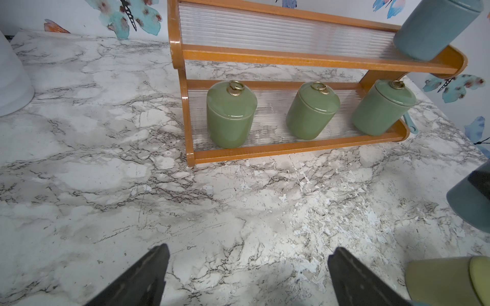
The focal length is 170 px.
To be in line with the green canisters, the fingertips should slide 2.1 cm left.
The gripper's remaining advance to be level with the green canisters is 16.9 cm.
